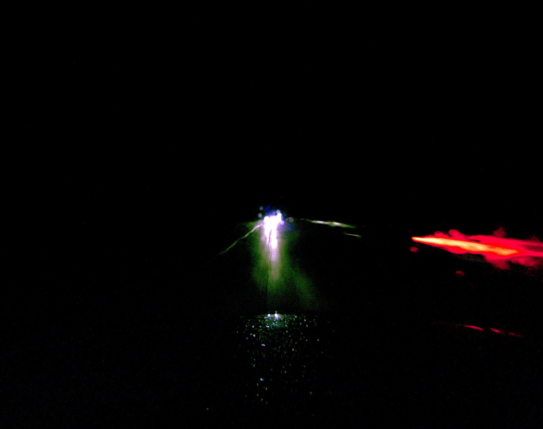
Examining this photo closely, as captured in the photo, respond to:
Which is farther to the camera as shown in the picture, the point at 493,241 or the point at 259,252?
the point at 259,252

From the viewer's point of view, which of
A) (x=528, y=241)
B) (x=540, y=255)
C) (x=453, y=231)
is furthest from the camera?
(x=453, y=231)

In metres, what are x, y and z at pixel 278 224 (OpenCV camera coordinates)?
(0.94, 1.37, 32.02)

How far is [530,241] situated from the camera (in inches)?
95.2

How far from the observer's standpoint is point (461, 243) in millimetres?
3134

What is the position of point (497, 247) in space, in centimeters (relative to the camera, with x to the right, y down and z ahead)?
(317, 44, 269)

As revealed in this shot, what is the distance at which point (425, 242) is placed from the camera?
3828 mm

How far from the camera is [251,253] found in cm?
847

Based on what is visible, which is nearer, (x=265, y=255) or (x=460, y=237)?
(x=460, y=237)

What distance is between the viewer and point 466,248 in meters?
3.15

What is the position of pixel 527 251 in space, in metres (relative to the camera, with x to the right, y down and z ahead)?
(3.27, 0.45, 2.45)

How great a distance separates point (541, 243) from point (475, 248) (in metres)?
0.61

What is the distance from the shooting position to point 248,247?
10229 mm

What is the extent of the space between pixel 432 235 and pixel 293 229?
700 inches

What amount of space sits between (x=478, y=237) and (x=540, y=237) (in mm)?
585

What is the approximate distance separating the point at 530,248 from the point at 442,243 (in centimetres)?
107

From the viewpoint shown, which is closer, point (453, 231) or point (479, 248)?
point (479, 248)

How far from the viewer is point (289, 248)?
31.1 ft

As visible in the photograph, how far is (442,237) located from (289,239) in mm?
9315

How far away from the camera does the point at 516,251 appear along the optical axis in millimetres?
2516

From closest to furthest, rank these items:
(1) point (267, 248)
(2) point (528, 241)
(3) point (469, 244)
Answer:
(2) point (528, 241)
(3) point (469, 244)
(1) point (267, 248)

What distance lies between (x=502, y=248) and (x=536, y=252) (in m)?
0.29

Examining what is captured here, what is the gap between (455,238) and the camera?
339 centimetres
